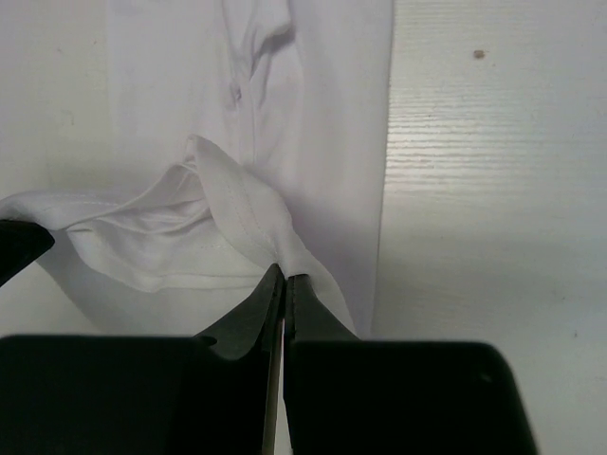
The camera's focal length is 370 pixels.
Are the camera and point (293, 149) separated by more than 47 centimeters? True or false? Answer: false
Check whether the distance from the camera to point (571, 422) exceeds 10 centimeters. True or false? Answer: true
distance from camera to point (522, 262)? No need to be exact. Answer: That's 23 centimeters.
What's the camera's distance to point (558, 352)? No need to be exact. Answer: 23 centimeters, roughly.
